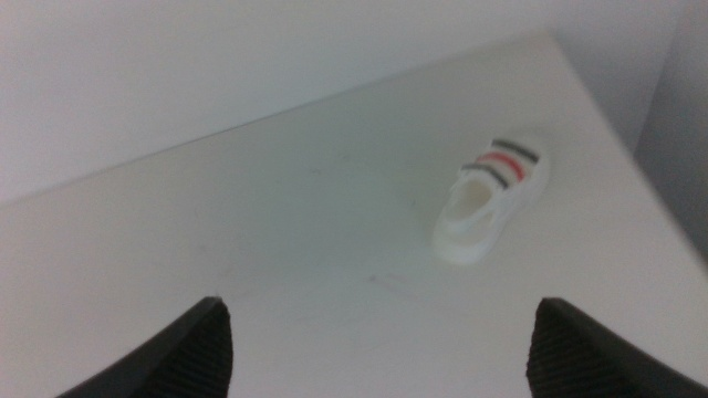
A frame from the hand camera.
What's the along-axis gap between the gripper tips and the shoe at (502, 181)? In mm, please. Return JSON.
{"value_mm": 286}
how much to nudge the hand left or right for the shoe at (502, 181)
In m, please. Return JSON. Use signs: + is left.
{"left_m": -0.113}
